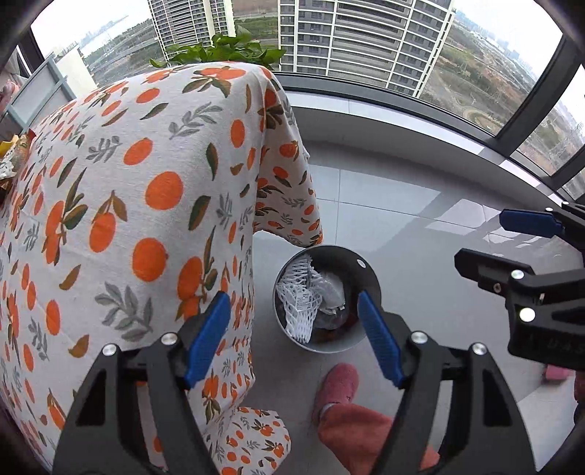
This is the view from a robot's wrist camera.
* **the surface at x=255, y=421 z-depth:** 38.0 centimeters.
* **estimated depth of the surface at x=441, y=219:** 81.0 centimeters.
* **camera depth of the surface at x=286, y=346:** 63.7 centimeters.
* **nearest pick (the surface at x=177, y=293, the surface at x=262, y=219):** The surface at x=177, y=293.
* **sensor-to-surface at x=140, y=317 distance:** 7.5 centimeters.
